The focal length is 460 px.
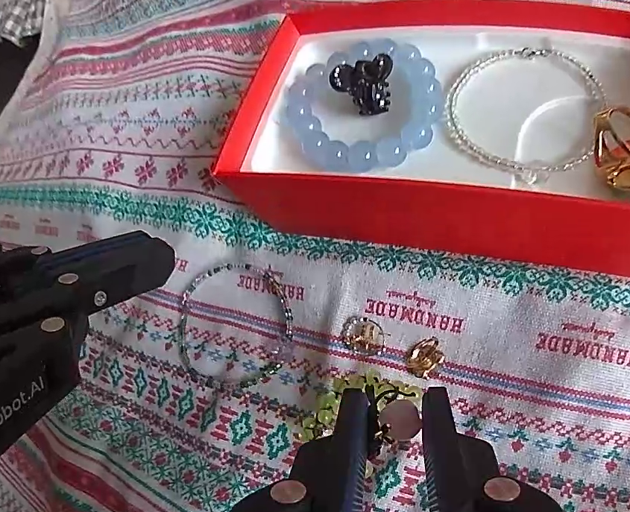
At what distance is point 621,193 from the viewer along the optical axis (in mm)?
130

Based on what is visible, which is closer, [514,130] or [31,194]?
[514,130]

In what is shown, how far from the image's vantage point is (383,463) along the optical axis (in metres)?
0.166

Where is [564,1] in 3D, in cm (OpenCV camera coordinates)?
(12.7, -14.3, 19.4)

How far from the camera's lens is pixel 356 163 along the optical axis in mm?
172

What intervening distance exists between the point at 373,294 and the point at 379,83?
0.088 m

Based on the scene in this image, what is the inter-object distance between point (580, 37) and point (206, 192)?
197 millimetres

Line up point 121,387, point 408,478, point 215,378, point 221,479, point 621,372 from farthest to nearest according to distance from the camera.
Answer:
point 121,387 → point 215,378 → point 221,479 → point 408,478 → point 621,372

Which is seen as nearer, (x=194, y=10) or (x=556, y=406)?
(x=556, y=406)

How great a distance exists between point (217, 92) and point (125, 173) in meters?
0.078

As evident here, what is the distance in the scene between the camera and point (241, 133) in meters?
0.190

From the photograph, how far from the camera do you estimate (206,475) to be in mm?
190

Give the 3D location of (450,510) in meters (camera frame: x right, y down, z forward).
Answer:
(0.022, 0.044, 0.068)

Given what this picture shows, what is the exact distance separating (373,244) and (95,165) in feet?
0.665

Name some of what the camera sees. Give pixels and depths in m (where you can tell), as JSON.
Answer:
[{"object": "thin beaded bracelet", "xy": [235, 327]}, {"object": "blue bead bracelet", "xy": [335, 150]}, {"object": "red box", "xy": [449, 224], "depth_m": 0.161}, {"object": "gold earring", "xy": [424, 354], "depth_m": 0.178}, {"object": "silver earring", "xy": [364, 335], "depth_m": 0.190}, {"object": "pink disc", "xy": [400, 420], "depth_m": 0.128}]

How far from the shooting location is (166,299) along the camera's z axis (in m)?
0.235

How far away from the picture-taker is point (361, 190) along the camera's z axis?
0.516 feet

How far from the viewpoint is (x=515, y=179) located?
151mm
